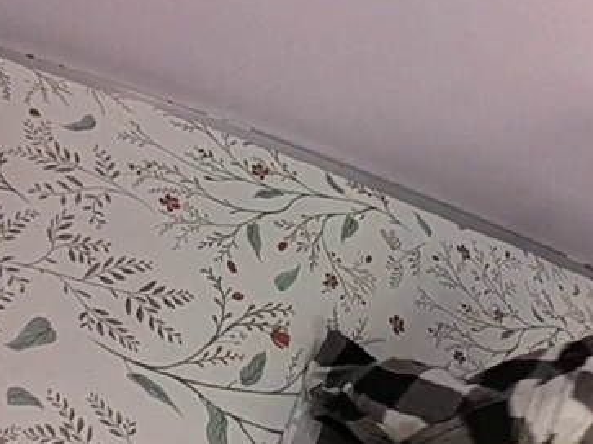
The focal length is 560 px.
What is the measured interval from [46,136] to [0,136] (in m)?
0.034

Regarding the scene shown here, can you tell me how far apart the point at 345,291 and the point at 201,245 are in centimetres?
12.6

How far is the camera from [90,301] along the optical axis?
336 mm

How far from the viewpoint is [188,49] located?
1.404 feet

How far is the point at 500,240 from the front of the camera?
611 millimetres

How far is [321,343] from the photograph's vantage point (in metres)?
0.411

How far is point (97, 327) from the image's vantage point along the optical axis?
32.9 cm

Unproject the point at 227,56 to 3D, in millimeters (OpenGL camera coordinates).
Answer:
(-57, 133, -434)

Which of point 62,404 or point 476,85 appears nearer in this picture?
point 62,404

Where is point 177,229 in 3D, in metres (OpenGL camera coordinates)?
(-0.086, -0.005, -0.397)

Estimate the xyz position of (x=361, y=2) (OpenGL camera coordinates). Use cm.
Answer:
(4.5, 16.5, -39.4)

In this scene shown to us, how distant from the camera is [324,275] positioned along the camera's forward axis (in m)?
0.447

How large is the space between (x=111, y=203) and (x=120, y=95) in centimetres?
10.2

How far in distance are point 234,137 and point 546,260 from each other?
426 millimetres

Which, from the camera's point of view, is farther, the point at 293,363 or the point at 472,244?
the point at 472,244

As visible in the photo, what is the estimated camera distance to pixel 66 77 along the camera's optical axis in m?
0.412

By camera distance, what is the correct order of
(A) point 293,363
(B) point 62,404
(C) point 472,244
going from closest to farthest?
(B) point 62,404, (A) point 293,363, (C) point 472,244

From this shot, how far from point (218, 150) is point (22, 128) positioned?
0.524 feet

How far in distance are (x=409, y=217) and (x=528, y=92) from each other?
0.169 m

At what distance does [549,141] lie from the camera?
518mm

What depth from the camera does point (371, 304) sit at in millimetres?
457

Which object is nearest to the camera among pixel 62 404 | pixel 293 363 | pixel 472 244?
pixel 62 404

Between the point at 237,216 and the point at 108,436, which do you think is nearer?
the point at 108,436
